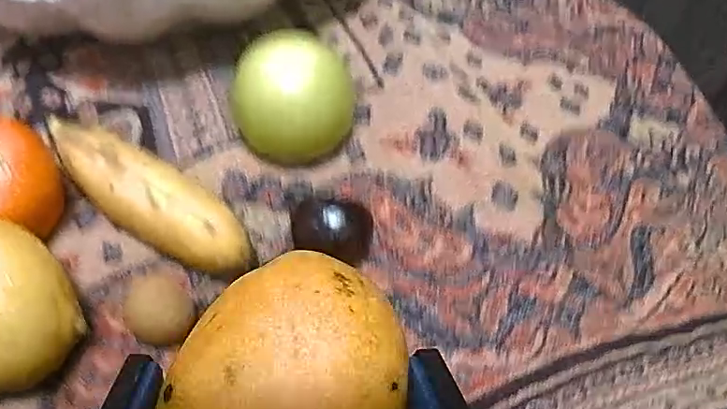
**Give the depth of the green fruit at pixel x=291, y=84 relative to the camera. Tell me briefly.**
The camera sees the green fruit at pixel x=291, y=84 at a depth of 0.203 m.

**Check whether the width of the green fruit at pixel x=291, y=84 is under 0.02 m.**
no

